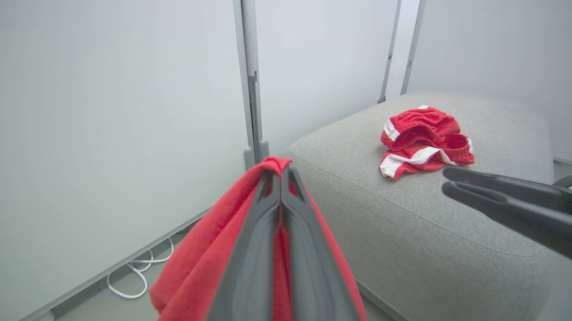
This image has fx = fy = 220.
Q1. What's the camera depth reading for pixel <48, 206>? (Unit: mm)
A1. 438

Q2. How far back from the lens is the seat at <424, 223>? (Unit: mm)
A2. 353

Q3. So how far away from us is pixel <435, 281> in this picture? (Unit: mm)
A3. 340

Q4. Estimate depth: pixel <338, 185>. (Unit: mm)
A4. 463

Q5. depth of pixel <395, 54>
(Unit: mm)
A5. 1320

